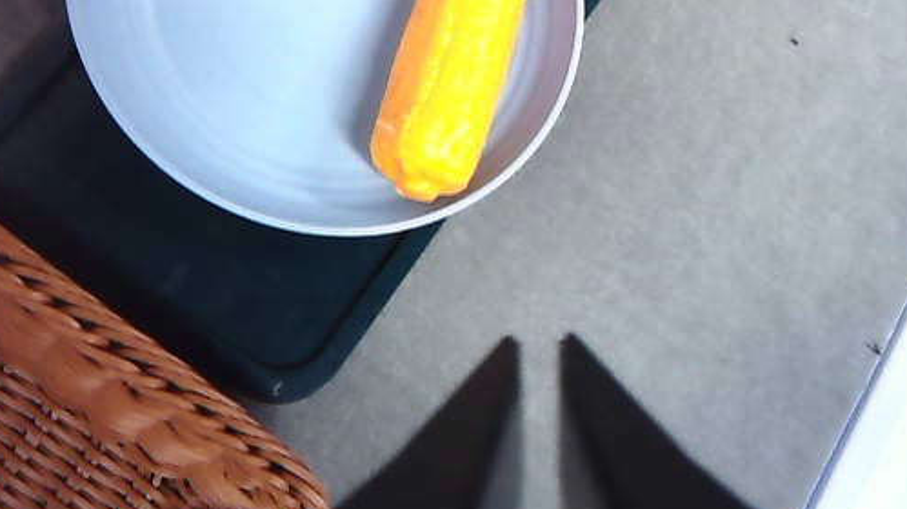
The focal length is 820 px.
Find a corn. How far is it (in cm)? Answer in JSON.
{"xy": [453, 40], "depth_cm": 32.7}
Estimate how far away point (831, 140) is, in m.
0.431
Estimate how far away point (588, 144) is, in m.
0.388
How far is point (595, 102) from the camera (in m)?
0.392
